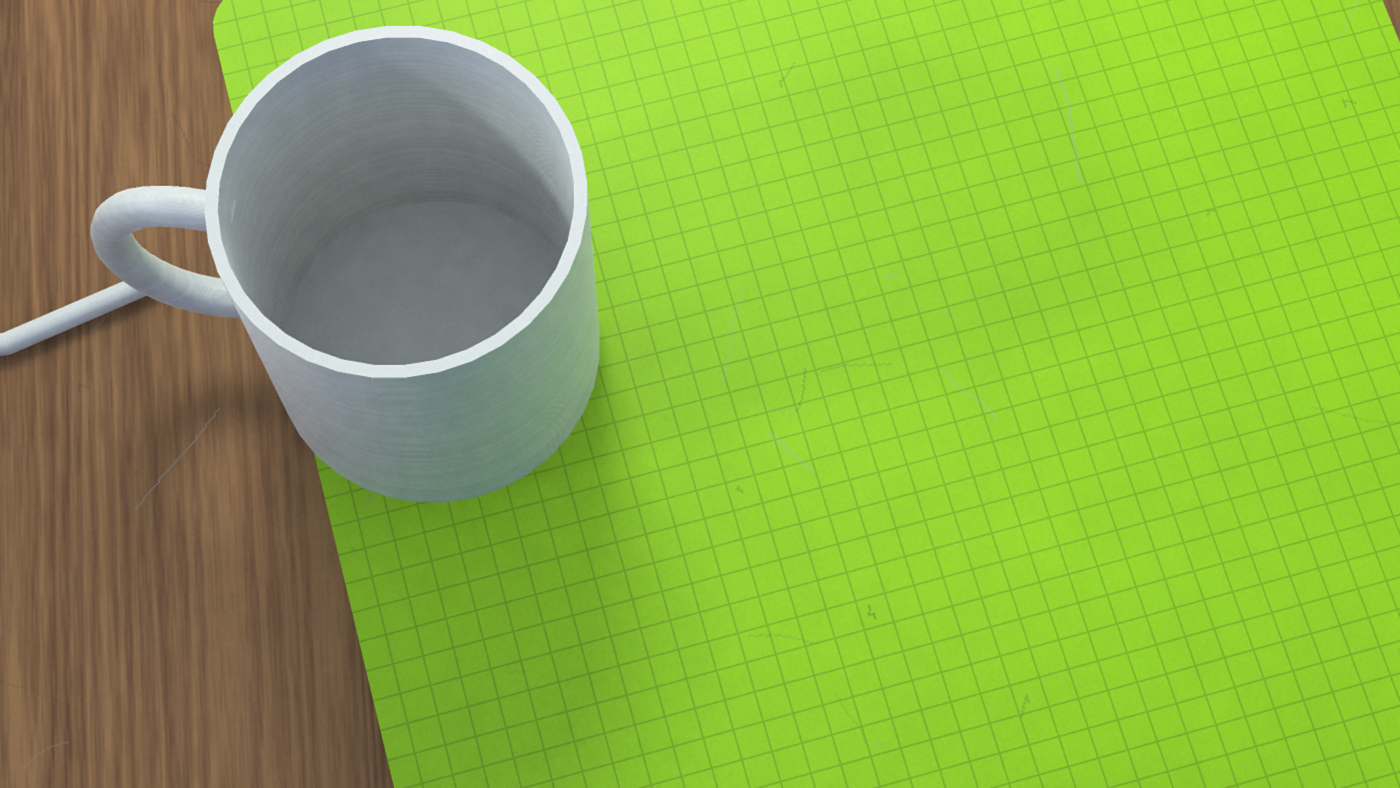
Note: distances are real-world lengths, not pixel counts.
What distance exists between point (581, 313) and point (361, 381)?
0.066 m

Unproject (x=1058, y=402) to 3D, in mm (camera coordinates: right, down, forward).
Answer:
(97, 2, 646)

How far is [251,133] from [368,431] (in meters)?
0.077

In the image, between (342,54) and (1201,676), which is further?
(1201,676)

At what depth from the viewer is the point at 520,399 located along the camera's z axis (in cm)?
58.1

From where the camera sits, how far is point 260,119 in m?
0.565

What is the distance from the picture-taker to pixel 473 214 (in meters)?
0.657

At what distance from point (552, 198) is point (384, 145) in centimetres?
4.6

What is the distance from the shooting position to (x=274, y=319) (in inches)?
24.73

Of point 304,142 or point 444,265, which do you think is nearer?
point 304,142

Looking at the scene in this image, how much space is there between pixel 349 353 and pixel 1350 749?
0.283 metres

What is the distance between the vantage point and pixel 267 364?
580mm

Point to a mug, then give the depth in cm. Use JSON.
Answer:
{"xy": [395, 258], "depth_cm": 65.2}

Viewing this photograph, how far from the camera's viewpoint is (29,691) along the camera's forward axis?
0.619 metres

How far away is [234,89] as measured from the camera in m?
0.672

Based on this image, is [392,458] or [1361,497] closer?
[392,458]

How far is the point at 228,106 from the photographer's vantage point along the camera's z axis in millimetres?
673

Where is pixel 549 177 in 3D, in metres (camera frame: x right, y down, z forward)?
(-0.038, -0.055, 0.602)
